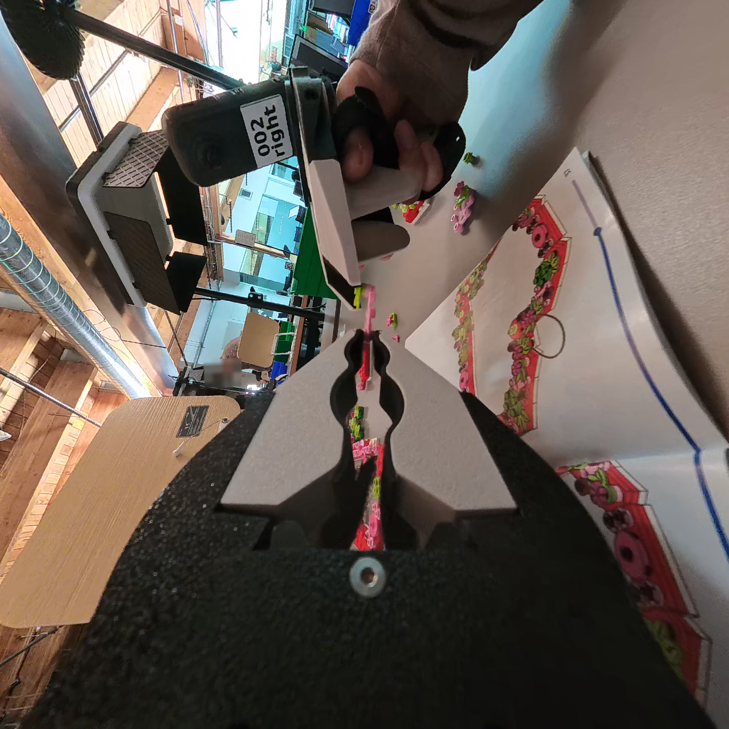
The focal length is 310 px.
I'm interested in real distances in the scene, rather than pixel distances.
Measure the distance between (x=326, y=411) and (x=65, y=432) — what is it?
16.905 ft

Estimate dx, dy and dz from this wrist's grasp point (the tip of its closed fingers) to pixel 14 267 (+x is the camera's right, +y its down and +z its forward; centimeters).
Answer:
(-239.8, -64.8, 194.6)

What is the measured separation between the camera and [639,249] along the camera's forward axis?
0.104 m

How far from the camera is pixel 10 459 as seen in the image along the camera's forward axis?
11.091 feet

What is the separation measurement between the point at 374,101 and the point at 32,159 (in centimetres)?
304.2

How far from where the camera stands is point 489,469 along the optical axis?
0.236ft

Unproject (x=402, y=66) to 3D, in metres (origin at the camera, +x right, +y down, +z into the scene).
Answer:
(0.022, -0.172, 0.177)

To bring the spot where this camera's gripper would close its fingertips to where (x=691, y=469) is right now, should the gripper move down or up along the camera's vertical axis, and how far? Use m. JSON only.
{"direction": "down", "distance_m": 0.042}

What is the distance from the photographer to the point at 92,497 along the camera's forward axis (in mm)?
460

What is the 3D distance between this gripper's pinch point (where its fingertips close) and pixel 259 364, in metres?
1.980

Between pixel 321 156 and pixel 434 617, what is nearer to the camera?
pixel 434 617

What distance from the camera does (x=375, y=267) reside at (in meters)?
0.427

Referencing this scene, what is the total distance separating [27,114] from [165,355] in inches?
132.96

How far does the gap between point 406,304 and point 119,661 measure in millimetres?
279

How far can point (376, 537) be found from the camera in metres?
0.229

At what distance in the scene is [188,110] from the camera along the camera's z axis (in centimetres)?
19.1

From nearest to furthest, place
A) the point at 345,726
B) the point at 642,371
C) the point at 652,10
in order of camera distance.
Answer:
the point at 345,726 < the point at 642,371 < the point at 652,10

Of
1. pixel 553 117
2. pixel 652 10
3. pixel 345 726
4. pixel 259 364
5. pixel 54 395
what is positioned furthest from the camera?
pixel 54 395

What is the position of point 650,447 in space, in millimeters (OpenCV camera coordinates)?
(83, 24, 89)

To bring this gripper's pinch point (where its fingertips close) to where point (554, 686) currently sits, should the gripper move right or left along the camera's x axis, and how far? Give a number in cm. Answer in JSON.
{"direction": "right", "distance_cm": 2.4}

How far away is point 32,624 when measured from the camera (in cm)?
35.7

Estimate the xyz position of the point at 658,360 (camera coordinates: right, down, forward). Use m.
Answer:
(0.082, -0.001, 0.085)

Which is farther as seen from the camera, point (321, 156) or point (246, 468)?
point (321, 156)

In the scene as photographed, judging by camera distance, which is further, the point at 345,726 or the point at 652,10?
the point at 652,10

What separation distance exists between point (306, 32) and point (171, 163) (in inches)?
199.06

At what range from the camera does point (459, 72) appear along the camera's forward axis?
185 millimetres

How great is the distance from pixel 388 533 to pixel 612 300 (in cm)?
18.6
